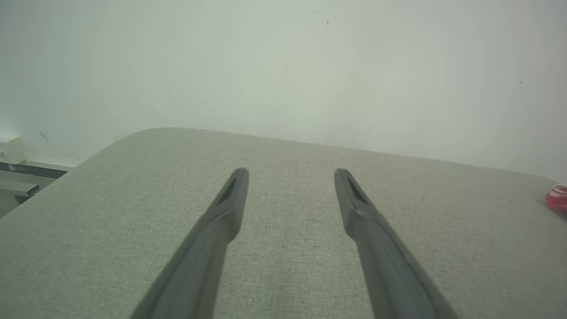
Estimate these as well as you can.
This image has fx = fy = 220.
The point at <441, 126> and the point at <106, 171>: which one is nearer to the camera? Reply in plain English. Measured from the camera, the closer of the point at <441, 126> and the point at <106, 171> is the point at <106, 171>.
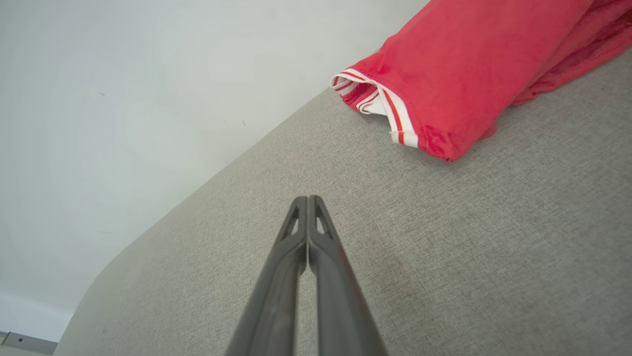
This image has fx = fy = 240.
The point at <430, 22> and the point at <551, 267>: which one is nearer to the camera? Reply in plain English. Measured from the camera, the closer of the point at <430, 22> and the point at <551, 267> is the point at <551, 267>.
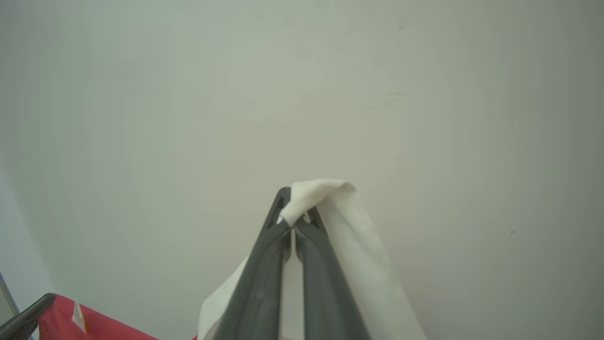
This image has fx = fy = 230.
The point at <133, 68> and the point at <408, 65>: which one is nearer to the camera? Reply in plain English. Measured from the camera, the closer of the point at <133, 68> and the point at <408, 65> is the point at <408, 65>.
